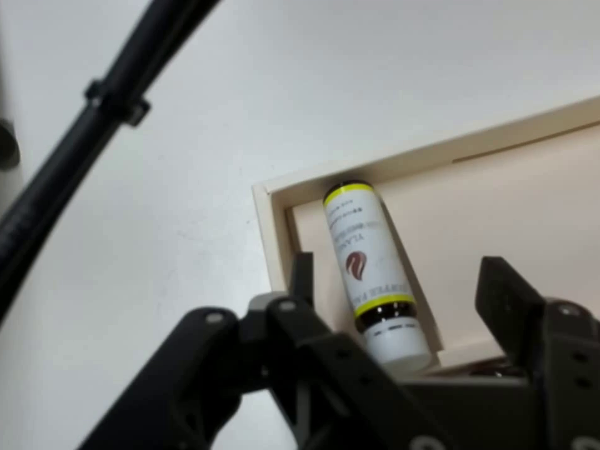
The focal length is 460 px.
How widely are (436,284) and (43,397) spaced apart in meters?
0.195

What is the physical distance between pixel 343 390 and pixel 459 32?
0.202 m

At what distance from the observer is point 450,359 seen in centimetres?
16.7

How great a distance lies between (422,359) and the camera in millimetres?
152

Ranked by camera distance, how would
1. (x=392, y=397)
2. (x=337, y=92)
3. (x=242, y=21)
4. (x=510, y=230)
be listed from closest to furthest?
(x=392, y=397), (x=510, y=230), (x=337, y=92), (x=242, y=21)

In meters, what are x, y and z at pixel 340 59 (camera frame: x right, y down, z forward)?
(0.021, -0.085, 0.237)

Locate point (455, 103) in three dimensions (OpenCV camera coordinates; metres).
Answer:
(0.074, -0.058, 0.217)

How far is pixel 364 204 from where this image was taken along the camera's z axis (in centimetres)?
18.4

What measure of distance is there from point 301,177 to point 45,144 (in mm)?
162

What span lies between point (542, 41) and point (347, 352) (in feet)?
0.643

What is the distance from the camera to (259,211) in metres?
0.196

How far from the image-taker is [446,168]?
0.206 meters

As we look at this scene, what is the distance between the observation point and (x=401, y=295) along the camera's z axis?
161 millimetres

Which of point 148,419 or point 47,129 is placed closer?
point 148,419

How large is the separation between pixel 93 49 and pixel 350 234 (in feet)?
0.660

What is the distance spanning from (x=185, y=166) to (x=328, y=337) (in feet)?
0.539

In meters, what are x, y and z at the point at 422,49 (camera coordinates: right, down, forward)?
(0.061, -0.088, 0.228)

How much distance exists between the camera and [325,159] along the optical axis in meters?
0.224

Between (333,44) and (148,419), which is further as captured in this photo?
(333,44)

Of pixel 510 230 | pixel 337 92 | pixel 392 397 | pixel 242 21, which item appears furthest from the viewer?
pixel 242 21

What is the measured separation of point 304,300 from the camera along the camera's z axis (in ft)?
0.415

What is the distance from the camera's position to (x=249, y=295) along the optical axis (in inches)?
8.53

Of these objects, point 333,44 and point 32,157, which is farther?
point 32,157
